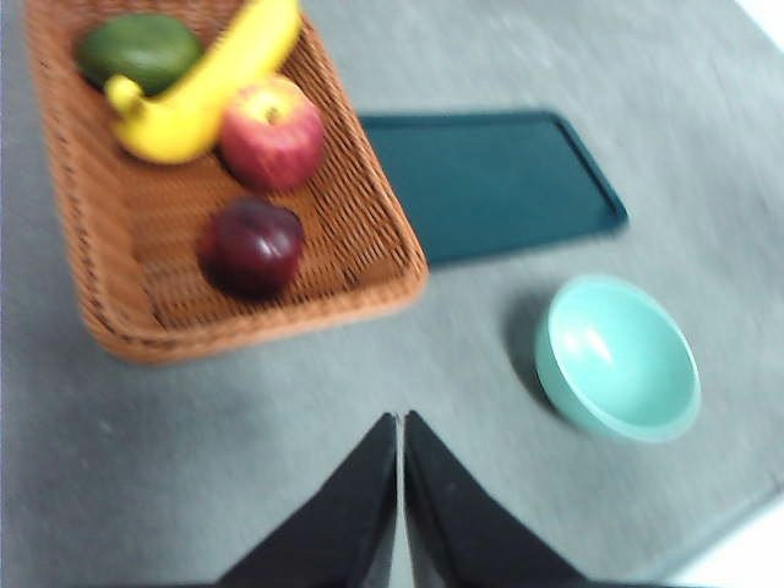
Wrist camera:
Input: side-to-side offset of the red apple from fingertips
Use cm. Return JSON. Positive means right.
Output: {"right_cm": -8.4}
Input: What is the up/down distance the TCP must travel in the tool frame to align with the red apple in cm? Return JSON. Use signs: + is up.
Output: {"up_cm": 4.3}
Input: how far do my fingers have to go to hit the yellow banana, each way
Use cm. Return JSON. Use signs: + is right and up and forward.
Output: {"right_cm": -13.7, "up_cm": 7.2, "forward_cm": 30.4}
Input: The brown wicker basket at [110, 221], left of the hand or right of it? Return JSON.
Output: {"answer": "left"}
Input: How far away from the fingertips is the mint-green bowl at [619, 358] in cm? Return JSON.
Output: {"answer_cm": 37.4}
Input: how far left right up down to get on the green fruit
Use cm. Return JSON. Use signs: + is right and up.
Output: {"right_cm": -17.5, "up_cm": 9.3}
Input: Fingertips to the plum: how far in cm? Return JSON.
Output: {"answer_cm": 22.3}
Input: Tell the distance of the fingers tips to the flat dark tray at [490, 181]. Use cm. Return JSON.
Output: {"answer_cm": 42.0}
